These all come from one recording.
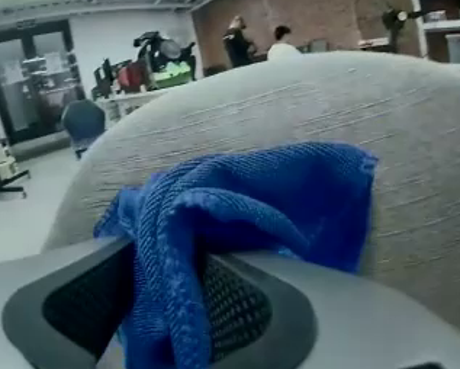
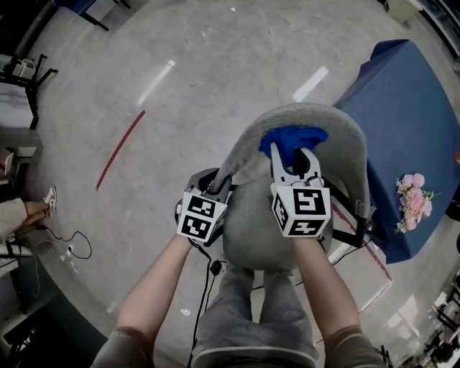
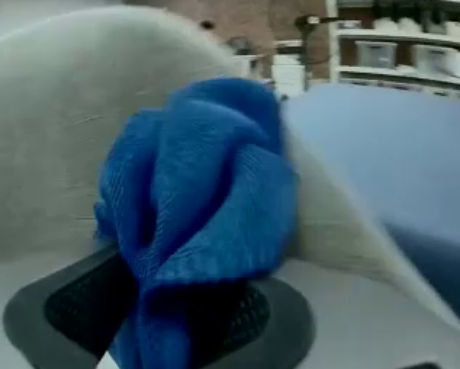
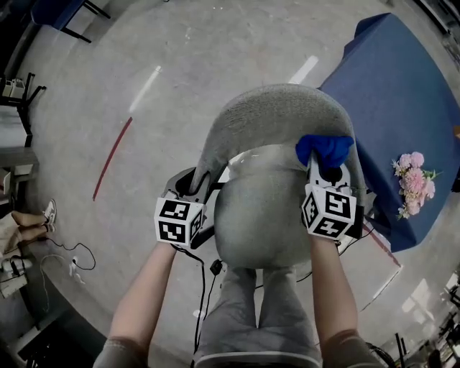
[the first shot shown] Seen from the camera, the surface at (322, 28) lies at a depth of 2.99 metres.
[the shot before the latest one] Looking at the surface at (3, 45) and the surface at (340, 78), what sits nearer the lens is the surface at (3, 45).
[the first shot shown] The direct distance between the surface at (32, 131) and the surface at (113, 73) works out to 2.70 metres.
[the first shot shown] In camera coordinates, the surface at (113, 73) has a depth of 2.19 metres.
